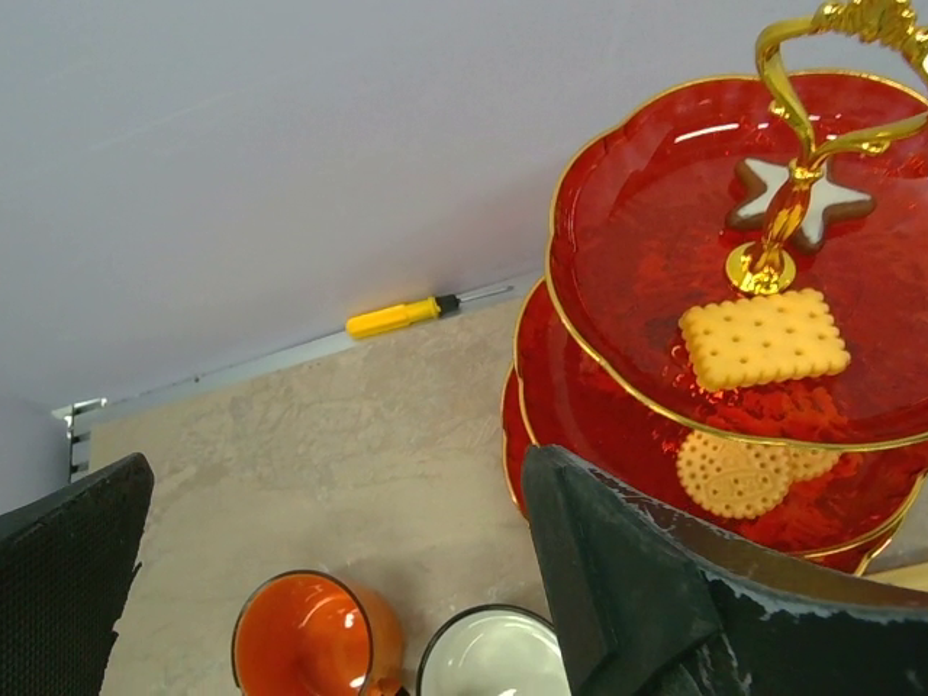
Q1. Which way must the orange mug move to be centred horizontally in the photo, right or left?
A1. right

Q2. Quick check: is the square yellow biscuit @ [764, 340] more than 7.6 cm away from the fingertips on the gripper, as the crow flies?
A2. yes

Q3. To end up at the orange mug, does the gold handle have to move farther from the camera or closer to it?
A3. farther

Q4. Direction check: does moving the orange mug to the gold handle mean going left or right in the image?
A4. right

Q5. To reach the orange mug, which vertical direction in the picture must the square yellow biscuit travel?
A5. down

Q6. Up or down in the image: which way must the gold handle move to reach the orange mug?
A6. down

